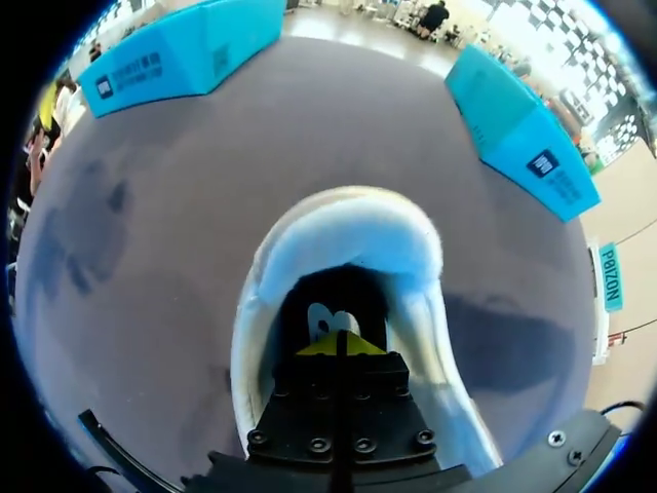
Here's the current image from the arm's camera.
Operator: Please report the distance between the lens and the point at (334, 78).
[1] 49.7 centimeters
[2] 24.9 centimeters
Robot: [2] 24.9 centimeters
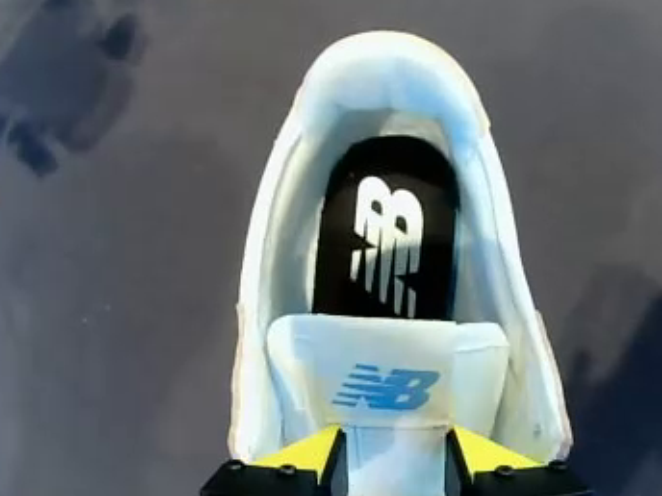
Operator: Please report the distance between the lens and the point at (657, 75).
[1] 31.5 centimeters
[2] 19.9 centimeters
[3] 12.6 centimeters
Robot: [2] 19.9 centimeters
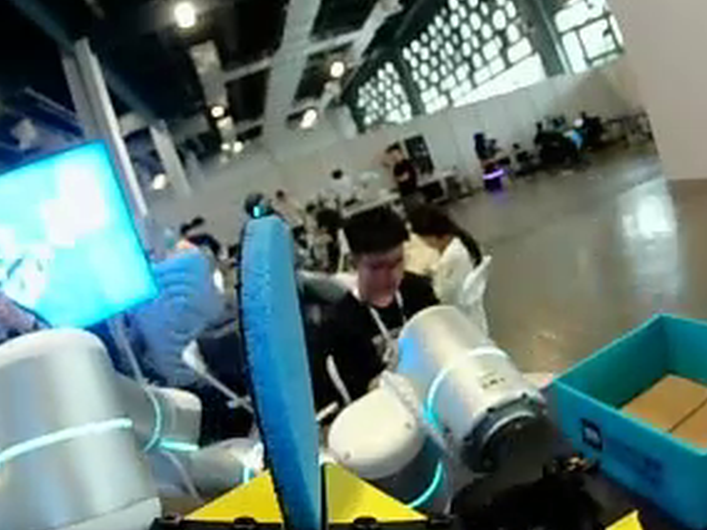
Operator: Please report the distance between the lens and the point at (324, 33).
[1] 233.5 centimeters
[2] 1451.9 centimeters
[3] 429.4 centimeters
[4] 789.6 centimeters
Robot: [4] 789.6 centimeters
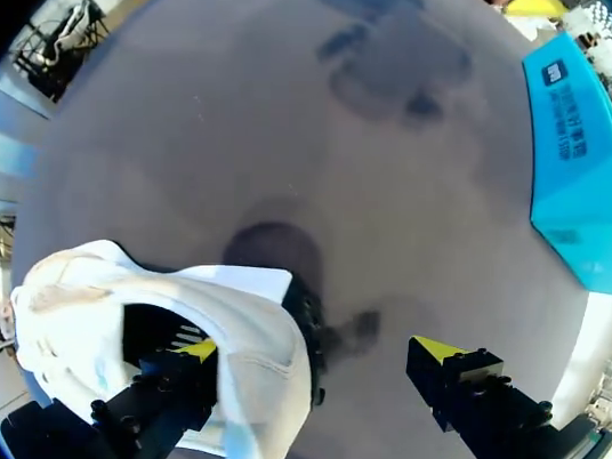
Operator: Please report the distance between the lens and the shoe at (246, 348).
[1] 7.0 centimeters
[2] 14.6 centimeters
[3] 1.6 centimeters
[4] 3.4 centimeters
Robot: [1] 7.0 centimeters
